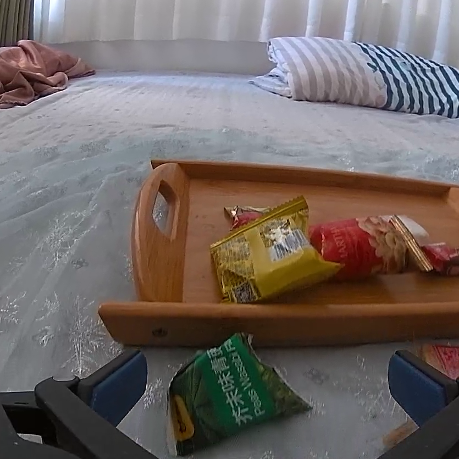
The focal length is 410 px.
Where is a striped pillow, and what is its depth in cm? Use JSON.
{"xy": [389, 76], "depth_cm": 121.1}
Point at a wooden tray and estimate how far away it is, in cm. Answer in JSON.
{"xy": [164, 260], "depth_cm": 25.0}
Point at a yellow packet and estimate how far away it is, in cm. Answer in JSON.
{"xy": [268, 252], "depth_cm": 24.2}
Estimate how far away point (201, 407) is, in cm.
16.5
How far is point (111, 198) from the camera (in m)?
0.344
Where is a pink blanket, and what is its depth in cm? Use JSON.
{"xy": [26, 73], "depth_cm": 85.8}
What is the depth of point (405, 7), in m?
1.463
